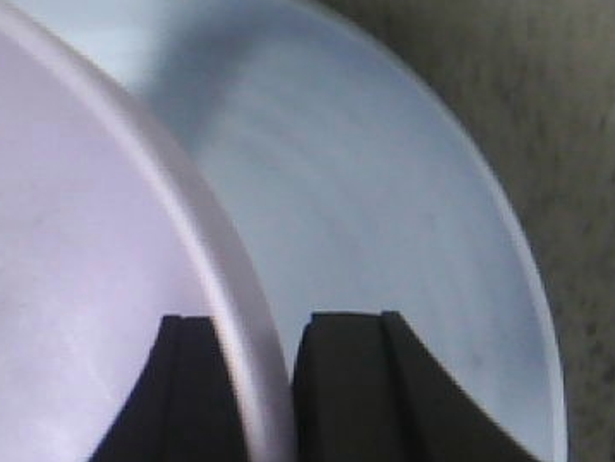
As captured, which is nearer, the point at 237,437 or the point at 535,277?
the point at 237,437

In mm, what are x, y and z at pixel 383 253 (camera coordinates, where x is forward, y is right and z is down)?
(203, 18, 5)

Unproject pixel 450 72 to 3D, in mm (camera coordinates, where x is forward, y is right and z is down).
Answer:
(223, 38, -42)

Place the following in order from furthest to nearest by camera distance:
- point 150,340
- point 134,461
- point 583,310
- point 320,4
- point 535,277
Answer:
point 320,4
point 583,310
point 535,277
point 150,340
point 134,461

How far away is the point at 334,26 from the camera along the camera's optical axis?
0.20 m

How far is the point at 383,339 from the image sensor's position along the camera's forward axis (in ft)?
0.35

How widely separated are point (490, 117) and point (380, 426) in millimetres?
144

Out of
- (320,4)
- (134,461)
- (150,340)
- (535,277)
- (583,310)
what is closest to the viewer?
(134,461)

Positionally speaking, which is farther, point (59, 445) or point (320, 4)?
point (320, 4)

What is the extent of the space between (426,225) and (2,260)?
0.306 ft

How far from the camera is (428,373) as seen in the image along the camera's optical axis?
0.10 m

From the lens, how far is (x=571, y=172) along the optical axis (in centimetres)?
21.5

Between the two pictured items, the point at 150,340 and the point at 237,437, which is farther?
the point at 150,340

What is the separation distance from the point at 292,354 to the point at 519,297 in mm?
54

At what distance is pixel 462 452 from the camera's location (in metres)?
0.08

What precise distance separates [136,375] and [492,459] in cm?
8.4

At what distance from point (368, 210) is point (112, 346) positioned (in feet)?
0.25

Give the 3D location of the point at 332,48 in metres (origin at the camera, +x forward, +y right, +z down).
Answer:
(0.202, 0.006, -0.044)

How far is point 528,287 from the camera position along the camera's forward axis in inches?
7.40

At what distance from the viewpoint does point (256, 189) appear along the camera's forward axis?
0.693ft

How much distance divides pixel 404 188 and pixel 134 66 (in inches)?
3.02

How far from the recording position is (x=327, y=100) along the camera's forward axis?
0.20m

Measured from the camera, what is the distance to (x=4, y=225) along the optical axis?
0.501 feet
